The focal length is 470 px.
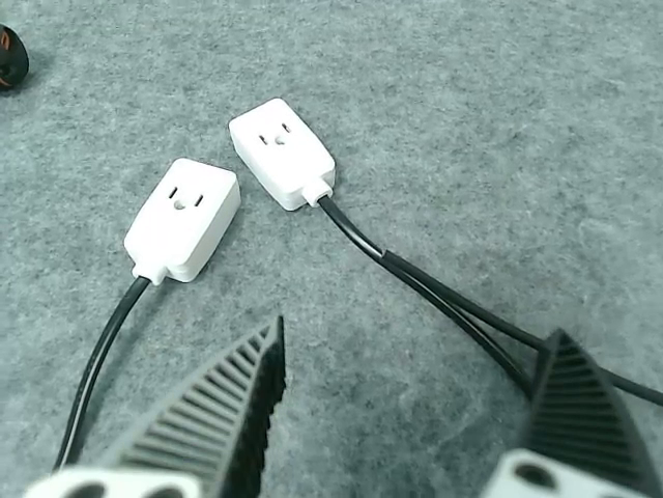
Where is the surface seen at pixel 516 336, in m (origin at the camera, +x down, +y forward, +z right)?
(0.034, 0.183, 0.073)

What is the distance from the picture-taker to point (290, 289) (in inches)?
7.83

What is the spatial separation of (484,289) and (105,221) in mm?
169

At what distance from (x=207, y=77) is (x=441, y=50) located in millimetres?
130

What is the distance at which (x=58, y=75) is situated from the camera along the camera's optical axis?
0.244m

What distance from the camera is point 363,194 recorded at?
22.0cm

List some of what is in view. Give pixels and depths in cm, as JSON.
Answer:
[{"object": "white plastic outlet socket", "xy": [183, 213], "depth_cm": 18.7}]

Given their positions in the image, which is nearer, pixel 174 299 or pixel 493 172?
pixel 174 299

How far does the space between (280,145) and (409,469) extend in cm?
14.2

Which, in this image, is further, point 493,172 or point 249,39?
point 249,39

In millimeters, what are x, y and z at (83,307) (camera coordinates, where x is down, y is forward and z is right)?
(23, 190, -100)

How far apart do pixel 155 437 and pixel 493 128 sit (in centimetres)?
21.8

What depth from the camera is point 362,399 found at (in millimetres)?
181

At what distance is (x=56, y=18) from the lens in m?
0.260

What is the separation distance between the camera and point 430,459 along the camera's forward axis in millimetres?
174

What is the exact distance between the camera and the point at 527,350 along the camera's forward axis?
19.0cm

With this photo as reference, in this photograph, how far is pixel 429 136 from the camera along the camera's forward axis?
0.237m

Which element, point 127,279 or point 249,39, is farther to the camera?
point 249,39
